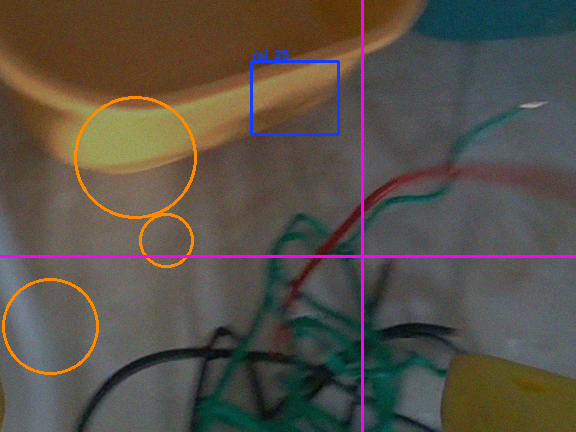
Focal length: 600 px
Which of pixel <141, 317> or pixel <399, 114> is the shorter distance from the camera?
pixel <141, 317>
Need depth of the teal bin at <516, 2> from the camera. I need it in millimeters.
~267 mm
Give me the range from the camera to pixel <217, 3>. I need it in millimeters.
~265 mm
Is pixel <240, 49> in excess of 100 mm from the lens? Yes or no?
yes
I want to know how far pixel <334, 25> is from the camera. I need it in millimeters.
~263 mm
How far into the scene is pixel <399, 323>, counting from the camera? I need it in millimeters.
~231 mm
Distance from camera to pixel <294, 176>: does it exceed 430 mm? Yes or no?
no
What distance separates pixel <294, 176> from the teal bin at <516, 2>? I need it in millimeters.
~127 mm
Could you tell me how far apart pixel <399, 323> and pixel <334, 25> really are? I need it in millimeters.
~130 mm
